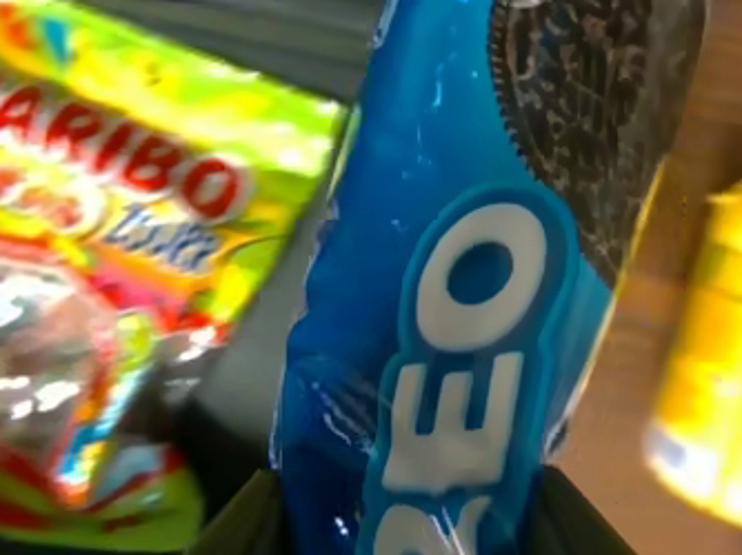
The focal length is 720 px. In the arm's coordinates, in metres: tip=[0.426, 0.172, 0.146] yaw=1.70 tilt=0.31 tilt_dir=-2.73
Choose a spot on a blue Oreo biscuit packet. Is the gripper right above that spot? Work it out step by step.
Blue Oreo biscuit packet: at (538, 38)
Spot straight below the gripper: (394, 525)
Offset right in the image ≈ 0.015 m
Offset up in the image ≈ 0.060 m
Image right, in the arm's axes = (cos(yaw), sin(yaw)) = (cos(1.70), sin(1.70)) = (-0.129, 0.992)
Image up, in the arm's axes = (-sin(yaw), cos(yaw)) = (-0.992, -0.129)
Move = offset right × image right + offset up × image up = 0.015 × (-0.129, 0.992) + 0.060 × (-0.992, -0.129) = (-0.061, 0.007) m
Target = tip + move = (0.426, 0.172) + (-0.061, 0.007) = (0.365, 0.179) m
Distance to move = √((-0.061)² + 0.007²) = 0.061 m
Lined up (within 0.02 m)? 0.061 ≥ 0.02, so no
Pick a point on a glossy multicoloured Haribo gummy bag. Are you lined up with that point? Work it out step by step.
Glossy multicoloured Haribo gummy bag: at (114, 172)
Spot straight below the gripper: (394, 525)
Offset right in the image ≈ -0.104 m
Offset up in the image ≈ 0.045 m
Image right, in the arm's axes = (cos(yaw), sin(yaw)) = (cos(1.70), sin(1.70)) = (-0.129, 0.992)
Image up, in the arm's axes = (-sin(yaw), cos(yaw)) = (-0.992, -0.129)
Move = offset right × image right + offset up × image up = -0.104 × (-0.129, 0.992) + 0.045 × (-0.992, -0.129) = (-0.031, -0.109) m
Target = tip + move = (0.426, 0.172) + (-0.031, -0.109) = (0.395, 0.063) m
Distance to move = √((-0.031)² + (-0.109)²) = 0.113 m
Lined up (within 0.02 m)? 0.113 ≥ 0.02, so no
